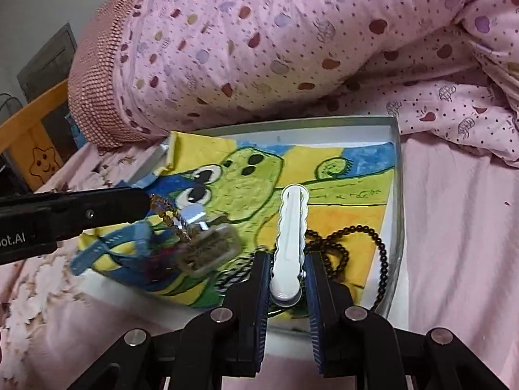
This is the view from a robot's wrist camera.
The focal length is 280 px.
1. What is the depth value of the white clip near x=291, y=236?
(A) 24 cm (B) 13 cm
(B) 13 cm
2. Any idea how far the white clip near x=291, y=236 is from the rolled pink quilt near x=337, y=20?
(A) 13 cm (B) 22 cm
(B) 22 cm
